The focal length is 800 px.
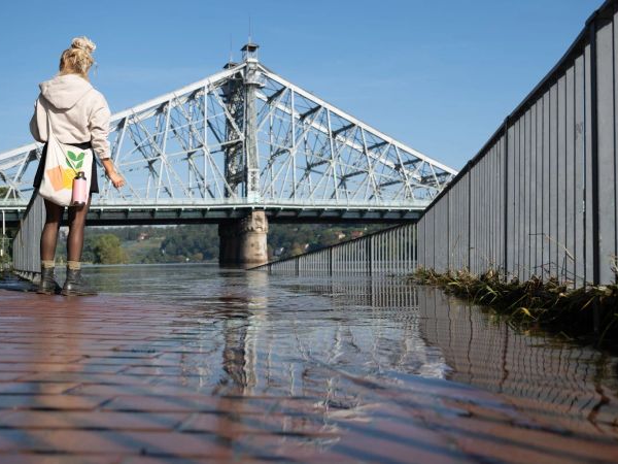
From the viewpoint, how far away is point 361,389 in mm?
1651

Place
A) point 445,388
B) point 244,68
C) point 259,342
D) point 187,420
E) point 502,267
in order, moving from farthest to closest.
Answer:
point 244,68 > point 502,267 > point 259,342 > point 445,388 > point 187,420

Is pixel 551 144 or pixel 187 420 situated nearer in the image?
pixel 187 420

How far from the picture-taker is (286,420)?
135 cm

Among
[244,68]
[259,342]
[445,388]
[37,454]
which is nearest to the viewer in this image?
[37,454]

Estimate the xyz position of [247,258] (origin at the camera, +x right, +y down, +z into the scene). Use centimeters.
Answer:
(-389, 168, 5181)

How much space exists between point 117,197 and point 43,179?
1933 inches

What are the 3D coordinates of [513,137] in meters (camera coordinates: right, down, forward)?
(1.20, -0.55, 4.66)

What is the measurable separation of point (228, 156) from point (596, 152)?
65.5 meters

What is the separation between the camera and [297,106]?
70.1m

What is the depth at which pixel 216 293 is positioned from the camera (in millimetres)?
5921

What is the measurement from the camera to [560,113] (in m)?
3.59

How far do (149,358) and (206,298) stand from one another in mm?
3029

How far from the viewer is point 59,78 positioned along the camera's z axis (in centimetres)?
477

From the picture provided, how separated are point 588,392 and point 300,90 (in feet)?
222

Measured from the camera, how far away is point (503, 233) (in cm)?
495

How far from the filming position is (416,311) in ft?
12.8

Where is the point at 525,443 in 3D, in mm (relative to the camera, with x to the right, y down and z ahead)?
(320, 313, 1168)

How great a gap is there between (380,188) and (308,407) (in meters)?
68.6

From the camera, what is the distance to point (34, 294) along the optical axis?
4.99m

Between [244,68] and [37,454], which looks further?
[244,68]

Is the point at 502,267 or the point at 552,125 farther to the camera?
the point at 502,267

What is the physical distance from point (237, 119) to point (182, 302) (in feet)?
210
